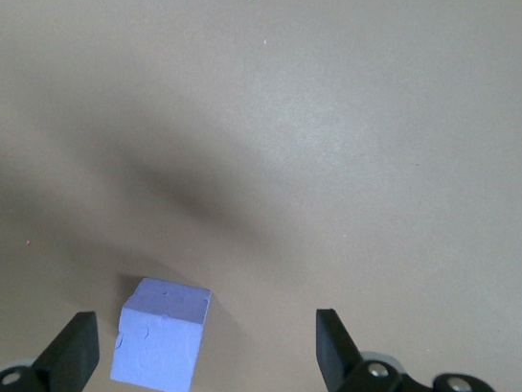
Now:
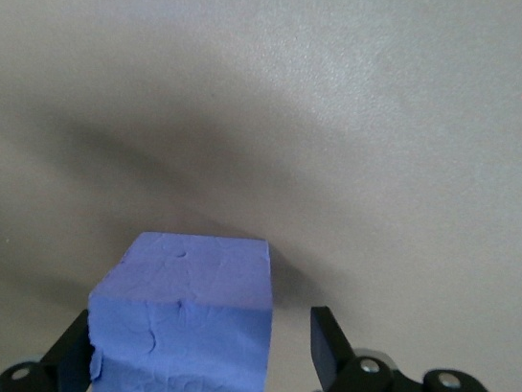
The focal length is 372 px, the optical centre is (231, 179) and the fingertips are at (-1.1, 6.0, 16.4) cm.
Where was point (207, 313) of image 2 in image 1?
[174, 322]
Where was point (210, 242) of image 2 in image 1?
[180, 287]
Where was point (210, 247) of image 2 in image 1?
[179, 291]
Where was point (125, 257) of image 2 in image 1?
[137, 290]
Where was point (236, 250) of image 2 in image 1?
[193, 294]
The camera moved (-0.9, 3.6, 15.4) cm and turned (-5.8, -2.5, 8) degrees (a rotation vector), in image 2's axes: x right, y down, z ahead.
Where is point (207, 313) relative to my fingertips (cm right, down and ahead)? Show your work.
In image 1: (174, 322)
Lens distortion: small, but the point shifts too little to triangulate reliably
Estimated depth ≈ 11.6 cm
Right of the camera = (x − centre x) × depth ÷ focal length = (207 − 231) × 11.6 ÷ 372 = -0.7 cm
Down from the camera = (y − centre y) × depth ÷ focal length = (313 − 179) × 11.6 ÷ 372 = 4.2 cm
From the fingertips = (right, down, depth) − fingertips = (-0.7, 4.2, 11.6) − (-1.1, 6.0, 16.4) = (0.4, -1.8, -4.8) cm
Would closing now pinch that exact spot? no
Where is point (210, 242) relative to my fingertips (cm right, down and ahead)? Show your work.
In image 1: (180, 287)
Lens distortion: small, but the point shifts too little to triangulate reliably
Estimated depth ≈ 16.5 cm
Right of the camera = (x − centre x) × depth ÷ focal length = (210 − 231) × 16.5 ÷ 372 = -0.9 cm
Down from the camera = (y − centre y) × depth ÷ focal length = (242 − 179) × 16.5 ÷ 372 = 2.8 cm
From the fingertips = (right, down, depth) − fingertips = (-0.9, 2.8, 16.5) − (-1.1, 6.0, 16.4) = (0.2, -3.2, 0.1) cm
Would closing now pinch that exact spot? no
